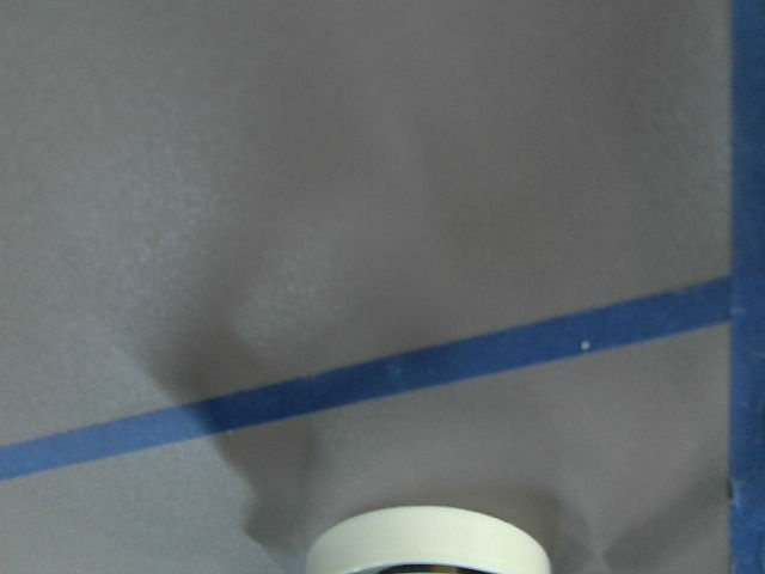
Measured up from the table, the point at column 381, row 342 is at 0.0 centimeters.
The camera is 8.0 centimeters above the table.
